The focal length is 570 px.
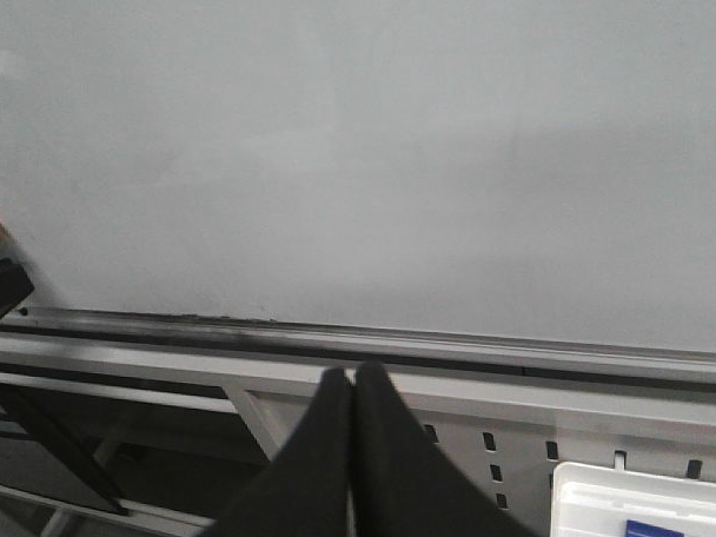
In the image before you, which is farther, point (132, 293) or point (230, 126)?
point (132, 293)

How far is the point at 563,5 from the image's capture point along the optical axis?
185 millimetres

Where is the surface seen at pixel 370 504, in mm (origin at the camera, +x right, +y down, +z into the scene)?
(1, 29, 71)

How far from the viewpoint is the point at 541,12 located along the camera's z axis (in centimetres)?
18.8

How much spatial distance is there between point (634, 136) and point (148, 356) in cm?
36.5

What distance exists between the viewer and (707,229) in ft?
0.743

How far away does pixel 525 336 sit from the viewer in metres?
0.299

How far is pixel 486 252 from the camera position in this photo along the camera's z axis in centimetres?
26.7

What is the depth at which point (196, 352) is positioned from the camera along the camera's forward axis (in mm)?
421

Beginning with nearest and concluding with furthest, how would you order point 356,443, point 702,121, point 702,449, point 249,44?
point 356,443 < point 702,121 < point 249,44 < point 702,449

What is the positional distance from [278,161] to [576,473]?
0.899ft

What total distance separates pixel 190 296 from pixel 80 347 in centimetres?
16.2

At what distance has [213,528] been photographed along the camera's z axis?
0.211ft

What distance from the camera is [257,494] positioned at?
7.1cm

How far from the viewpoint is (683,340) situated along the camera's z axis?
27.1 centimetres

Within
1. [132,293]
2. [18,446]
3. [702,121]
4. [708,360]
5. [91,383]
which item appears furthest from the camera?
[18,446]

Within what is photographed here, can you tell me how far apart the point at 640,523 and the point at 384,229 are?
0.235 meters

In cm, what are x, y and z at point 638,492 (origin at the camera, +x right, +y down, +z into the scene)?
(17.0, 13.5, 35.6)

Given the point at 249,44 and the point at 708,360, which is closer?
the point at 249,44

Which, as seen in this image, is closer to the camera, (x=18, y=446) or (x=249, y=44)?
(x=249, y=44)

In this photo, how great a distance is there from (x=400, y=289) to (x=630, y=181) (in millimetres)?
123

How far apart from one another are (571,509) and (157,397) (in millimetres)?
327

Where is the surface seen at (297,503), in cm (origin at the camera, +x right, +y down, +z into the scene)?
(-0.7, 2.8, 6.9)
